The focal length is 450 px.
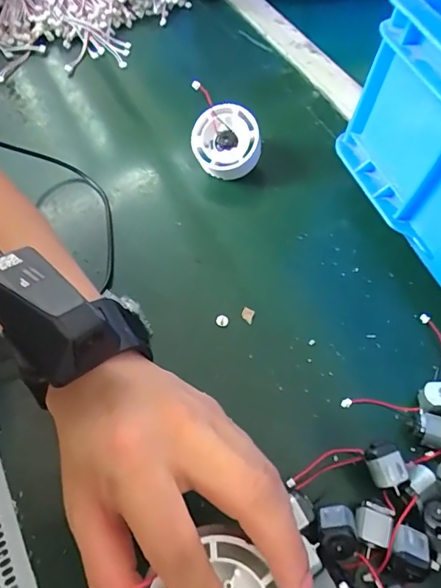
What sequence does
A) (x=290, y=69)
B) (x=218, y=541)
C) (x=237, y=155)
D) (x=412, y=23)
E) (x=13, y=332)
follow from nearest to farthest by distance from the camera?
1. (x=218, y=541)
2. (x=13, y=332)
3. (x=412, y=23)
4. (x=237, y=155)
5. (x=290, y=69)

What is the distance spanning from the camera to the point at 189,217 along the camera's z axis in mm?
365

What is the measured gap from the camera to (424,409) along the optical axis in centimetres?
27.2

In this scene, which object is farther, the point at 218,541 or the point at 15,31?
the point at 15,31

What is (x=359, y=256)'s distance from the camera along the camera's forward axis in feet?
1.14

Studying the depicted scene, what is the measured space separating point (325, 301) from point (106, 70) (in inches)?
13.25

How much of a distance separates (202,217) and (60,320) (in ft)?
0.69

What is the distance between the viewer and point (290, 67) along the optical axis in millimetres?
463

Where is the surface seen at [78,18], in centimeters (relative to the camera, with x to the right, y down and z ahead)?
(-15.0, -29.2, 47.5)

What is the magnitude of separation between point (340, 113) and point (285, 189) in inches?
4.26

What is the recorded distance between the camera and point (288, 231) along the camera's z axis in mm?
359

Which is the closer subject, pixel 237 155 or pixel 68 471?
pixel 68 471

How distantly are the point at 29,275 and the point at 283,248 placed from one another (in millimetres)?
205

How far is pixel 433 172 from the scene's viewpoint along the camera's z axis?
0.928 ft

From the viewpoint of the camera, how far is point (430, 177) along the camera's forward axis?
28.7cm

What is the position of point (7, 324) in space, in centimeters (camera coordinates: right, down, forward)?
(-9.2, 1.3, 19.4)

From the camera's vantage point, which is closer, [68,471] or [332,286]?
[68,471]

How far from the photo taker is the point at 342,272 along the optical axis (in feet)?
1.10

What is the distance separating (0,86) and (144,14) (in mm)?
192

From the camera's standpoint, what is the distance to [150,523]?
0.15m

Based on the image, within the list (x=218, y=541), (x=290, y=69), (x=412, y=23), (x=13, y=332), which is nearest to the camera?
(x=218, y=541)

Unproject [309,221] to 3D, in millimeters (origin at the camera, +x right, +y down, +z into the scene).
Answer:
(72, -59, 362)

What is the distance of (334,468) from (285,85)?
0.36 metres
